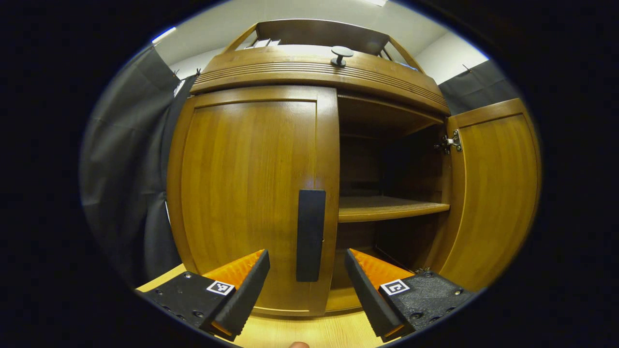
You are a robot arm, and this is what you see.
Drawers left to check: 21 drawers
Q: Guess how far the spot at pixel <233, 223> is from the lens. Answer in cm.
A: about 19.0 cm
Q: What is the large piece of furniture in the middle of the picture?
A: A wooden cabinet
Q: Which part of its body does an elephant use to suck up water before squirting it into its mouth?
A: An elephant uses its trunk to suck up water.
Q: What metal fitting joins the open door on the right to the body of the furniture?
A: Hinge
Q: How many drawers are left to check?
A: There are 21 drawers left to check.
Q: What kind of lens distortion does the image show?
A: Fisheye distortion with dark corners
